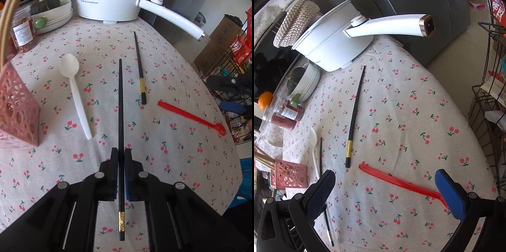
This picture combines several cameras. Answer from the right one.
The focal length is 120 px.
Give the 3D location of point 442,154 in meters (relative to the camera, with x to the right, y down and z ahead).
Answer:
(0.083, 0.037, 0.140)

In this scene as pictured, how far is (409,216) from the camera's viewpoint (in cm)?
12.8

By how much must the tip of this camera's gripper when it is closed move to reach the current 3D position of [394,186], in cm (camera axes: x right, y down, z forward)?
(1.3, 4.0, 3.2)

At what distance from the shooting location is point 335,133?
10.02 inches

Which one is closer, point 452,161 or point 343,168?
point 452,161

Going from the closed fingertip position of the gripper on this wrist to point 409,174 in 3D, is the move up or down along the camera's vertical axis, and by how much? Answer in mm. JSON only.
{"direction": "down", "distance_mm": 20}

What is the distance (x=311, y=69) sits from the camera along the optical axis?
0.34 meters

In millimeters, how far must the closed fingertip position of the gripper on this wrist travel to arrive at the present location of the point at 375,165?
62

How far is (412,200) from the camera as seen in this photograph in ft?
0.45

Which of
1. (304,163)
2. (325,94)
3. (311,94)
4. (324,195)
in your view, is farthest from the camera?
(311,94)

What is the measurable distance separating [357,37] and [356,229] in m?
0.45

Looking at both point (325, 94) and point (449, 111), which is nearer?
point (449, 111)

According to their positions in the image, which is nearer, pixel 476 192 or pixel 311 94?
pixel 476 192

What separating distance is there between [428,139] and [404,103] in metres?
0.07

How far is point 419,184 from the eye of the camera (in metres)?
0.14

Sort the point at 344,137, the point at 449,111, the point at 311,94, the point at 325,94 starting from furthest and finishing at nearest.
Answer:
the point at 311,94
the point at 325,94
the point at 344,137
the point at 449,111

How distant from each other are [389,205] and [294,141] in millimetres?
388

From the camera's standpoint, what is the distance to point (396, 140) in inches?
7.16

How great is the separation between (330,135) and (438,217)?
0.26m

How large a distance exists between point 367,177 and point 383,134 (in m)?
0.08

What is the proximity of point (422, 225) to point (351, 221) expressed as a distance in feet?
0.43

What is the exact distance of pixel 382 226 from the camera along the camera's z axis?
139mm

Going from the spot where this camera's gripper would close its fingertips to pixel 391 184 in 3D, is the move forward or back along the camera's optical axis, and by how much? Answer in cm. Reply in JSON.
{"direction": "forward", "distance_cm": 3.5}

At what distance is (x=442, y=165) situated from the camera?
5.32 inches

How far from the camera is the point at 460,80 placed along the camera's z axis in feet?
1.50

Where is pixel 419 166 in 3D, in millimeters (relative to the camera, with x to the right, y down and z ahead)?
(54, 55, 150)

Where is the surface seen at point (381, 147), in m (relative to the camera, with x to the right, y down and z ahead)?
(0.002, 0.034, 0.190)
